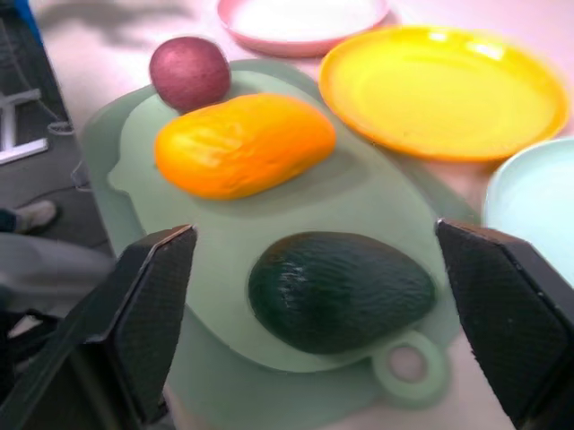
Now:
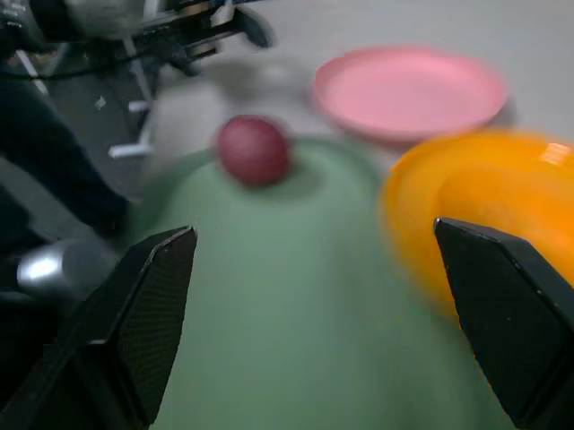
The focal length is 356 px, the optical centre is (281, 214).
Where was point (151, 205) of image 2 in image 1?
[96, 152]
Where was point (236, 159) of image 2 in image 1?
[177, 82]
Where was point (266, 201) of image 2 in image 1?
hidden
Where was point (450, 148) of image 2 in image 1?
[356, 45]
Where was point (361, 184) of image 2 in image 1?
[293, 88]
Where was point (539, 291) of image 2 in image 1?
on the gripper
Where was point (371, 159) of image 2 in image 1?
[293, 68]
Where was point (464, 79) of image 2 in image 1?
out of view
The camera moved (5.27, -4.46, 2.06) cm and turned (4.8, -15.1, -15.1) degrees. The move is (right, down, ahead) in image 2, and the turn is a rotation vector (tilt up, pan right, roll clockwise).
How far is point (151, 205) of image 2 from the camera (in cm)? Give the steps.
Match in image 1: (96, 152)
Lens distortion: small
With the camera's turn undone = (96, 152) rotated by (-4.8, 15.1, 15.1) degrees = (220, 156)
Shift in x = 220 − 151 = 69 px
Pixels from centre = 220 − 281 = -61 px
Depth = (focal length × move right − pixels from centre × move ahead) ÷ shift = (356 × 5.27 − (-61) × 2.06) ÷ 69 = (1876.12 − (-125.66)) ÷ 69 = 2001.78 ÷ 69 = 29.0 cm
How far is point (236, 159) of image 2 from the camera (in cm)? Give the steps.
Match in image 1: (177, 82)
Lens distortion: small
With the camera's turn undone = (177, 82) rotated by (-4.8, 15.1, 15.1) degrees = (306, 109)
Shift in x = 306 − 236 = 70 px
Pixels from centre = 306 − 281 = 25 px
Depth = (focal length × move right − pixels from centre × move ahead) ÷ shift = (356 × 5.27 − 25 × 2.06) ÷ 70 = (1876.12 − 51.5) ÷ 70 = 1824.62 ÷ 70 = 26.1 cm
